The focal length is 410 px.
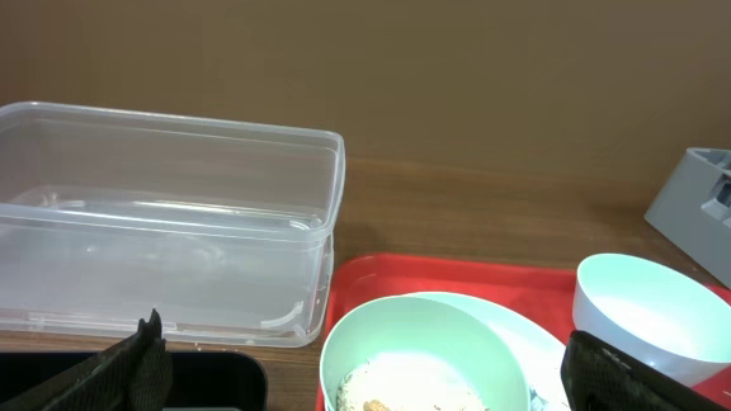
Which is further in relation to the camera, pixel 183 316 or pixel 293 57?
pixel 293 57

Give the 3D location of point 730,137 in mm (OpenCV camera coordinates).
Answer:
(556, -103, 620)

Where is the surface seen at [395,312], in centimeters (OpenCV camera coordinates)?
(2.1, 7.5, 28.9)

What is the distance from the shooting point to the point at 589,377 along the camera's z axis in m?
0.08

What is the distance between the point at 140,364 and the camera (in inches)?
3.31

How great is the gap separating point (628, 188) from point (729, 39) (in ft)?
0.75

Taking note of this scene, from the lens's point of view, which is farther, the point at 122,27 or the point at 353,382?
the point at 122,27

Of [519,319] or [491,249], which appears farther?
[491,249]

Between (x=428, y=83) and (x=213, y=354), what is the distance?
0.45m

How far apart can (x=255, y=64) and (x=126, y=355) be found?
0.52 metres

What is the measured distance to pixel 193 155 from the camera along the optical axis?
0.41m

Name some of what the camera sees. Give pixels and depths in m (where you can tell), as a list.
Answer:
- clear tub (150, 218)
- rice bowl (423, 371): 0.289 m

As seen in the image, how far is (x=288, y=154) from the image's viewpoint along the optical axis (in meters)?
0.41

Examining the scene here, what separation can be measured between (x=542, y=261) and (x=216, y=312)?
1.069 feet

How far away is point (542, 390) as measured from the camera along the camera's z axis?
0.935ft

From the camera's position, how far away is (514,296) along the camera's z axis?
377mm

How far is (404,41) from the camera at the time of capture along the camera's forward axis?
0.54m

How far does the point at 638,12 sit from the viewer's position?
0.53 metres
